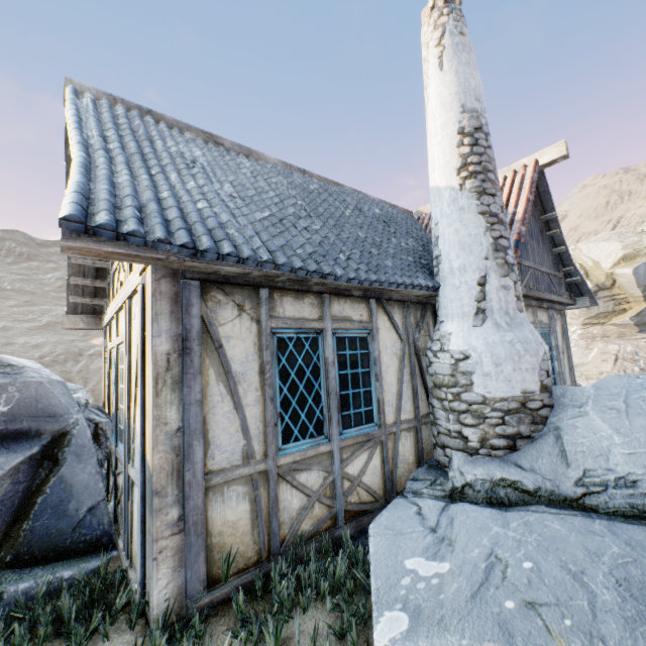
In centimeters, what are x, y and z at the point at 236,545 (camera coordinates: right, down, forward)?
(-80, 207, 300)

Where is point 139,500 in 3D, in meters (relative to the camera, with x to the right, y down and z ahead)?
(-1.62, 1.57, 2.86)

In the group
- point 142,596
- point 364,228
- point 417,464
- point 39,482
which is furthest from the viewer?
point 364,228

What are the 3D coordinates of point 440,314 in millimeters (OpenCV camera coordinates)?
(1809, -132, 4969)

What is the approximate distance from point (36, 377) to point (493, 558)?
5.05 metres

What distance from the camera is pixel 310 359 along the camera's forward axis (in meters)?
3.81

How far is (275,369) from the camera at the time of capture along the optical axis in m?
3.50

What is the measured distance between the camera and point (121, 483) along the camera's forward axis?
3865 millimetres

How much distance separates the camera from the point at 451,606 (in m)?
2.28

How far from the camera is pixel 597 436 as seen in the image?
366cm

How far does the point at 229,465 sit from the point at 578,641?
8.88 feet

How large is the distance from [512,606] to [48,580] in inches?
159

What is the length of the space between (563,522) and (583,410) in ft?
5.20

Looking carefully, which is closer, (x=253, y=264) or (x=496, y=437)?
(x=253, y=264)

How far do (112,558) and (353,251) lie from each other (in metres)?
4.74

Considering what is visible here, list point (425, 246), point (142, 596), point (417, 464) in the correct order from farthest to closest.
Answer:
1. point (425, 246)
2. point (417, 464)
3. point (142, 596)

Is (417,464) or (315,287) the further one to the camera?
(417,464)

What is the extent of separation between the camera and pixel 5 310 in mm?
50531

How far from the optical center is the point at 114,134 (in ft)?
12.4

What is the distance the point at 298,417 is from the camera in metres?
3.60

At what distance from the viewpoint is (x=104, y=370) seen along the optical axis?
5.61 m

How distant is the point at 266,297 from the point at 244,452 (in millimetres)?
1596
